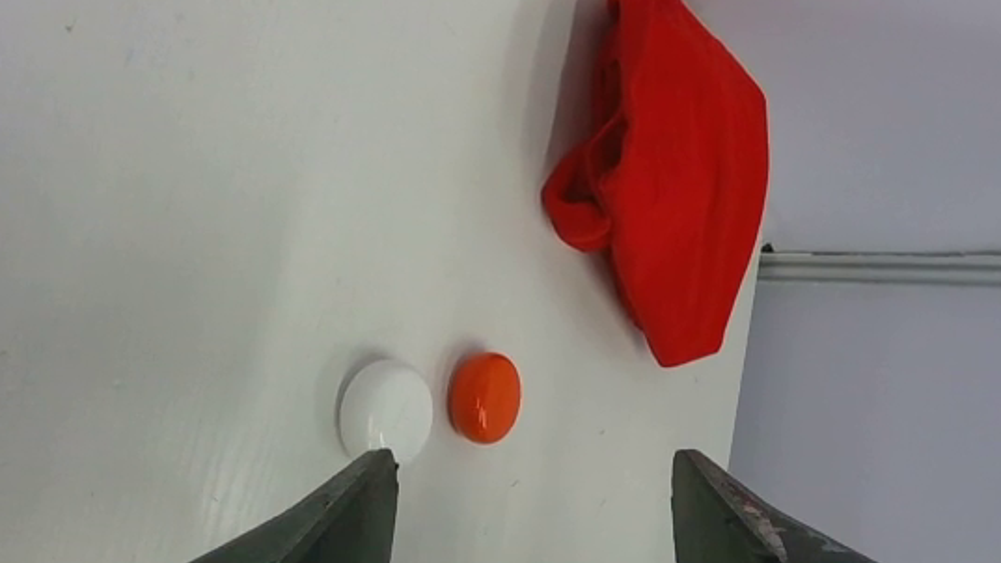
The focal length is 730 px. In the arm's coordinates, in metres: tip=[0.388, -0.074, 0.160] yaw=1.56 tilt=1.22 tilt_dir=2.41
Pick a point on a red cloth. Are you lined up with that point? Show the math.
Red cloth: at (666, 185)
Spot straight below the gripper: (109, 408)
Error right in the picture ≈ 0.310 m
Error up in the picture ≈ 0.100 m
Picture right, in the arm's axes = (cos(yaw), sin(yaw)) = (cos(1.56), sin(1.56)) = (0.011, 1.000)
Picture up, in the arm's axes = (-sin(yaw), cos(yaw)) = (-1.000, 0.011)
Move = error right · picture right + error up · picture up = 0.310 · (0.011, 1.000) + 0.100 · (-1.000, 0.011) = (-0.097, 0.311) m
Target = tip + move = (0.388, -0.074) + (-0.097, 0.311) = (0.291, 0.237) m
Distance to move = √((-0.097)² + 0.311²) = 0.326 m
Lined up (within 0.02 m)? 0.326 ≥ 0.02, so no
